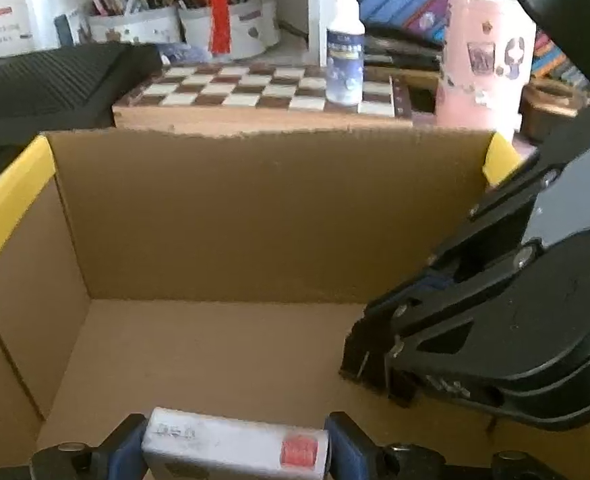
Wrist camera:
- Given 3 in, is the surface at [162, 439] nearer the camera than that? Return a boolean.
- False
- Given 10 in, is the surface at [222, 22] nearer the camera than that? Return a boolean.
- False
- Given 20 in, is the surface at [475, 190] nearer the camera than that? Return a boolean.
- True
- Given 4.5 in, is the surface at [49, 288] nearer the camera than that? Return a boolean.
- False
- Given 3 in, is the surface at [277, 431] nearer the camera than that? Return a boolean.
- False
